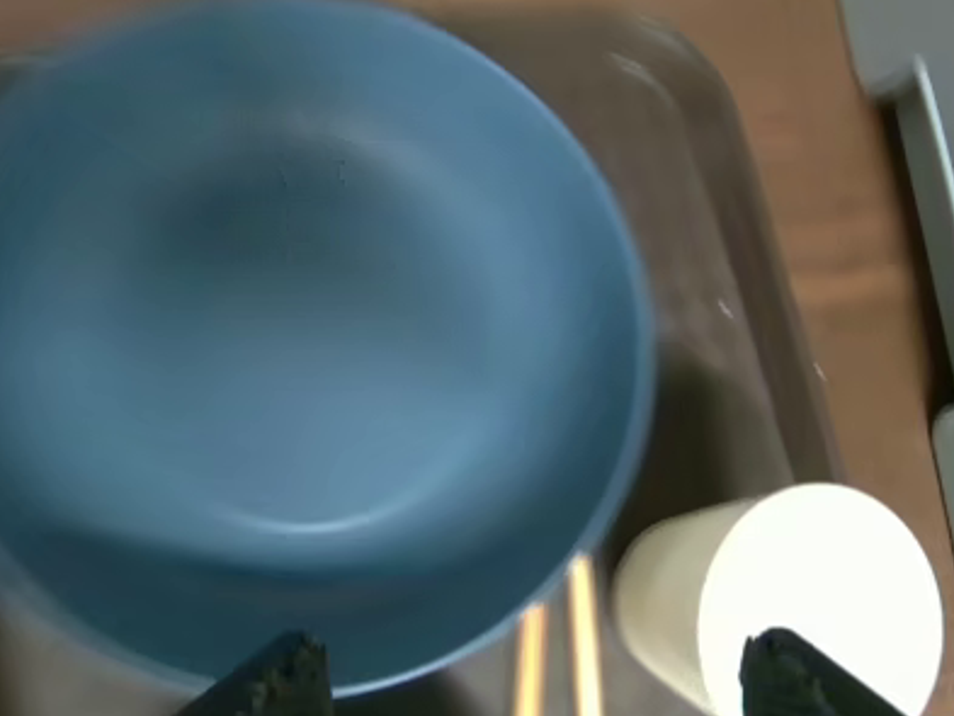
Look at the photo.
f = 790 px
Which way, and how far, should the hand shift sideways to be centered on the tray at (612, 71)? right: 34 millimeters
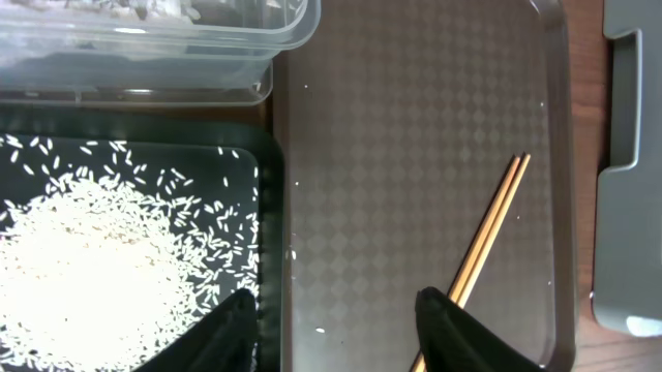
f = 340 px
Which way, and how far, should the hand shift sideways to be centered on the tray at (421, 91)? right: 77 millimeters
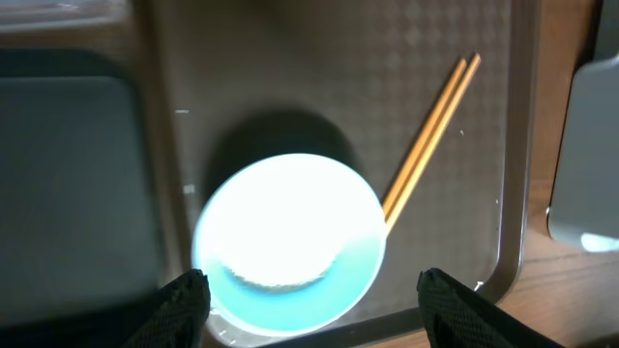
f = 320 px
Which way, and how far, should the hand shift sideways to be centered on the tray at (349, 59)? right: 28 millimeters
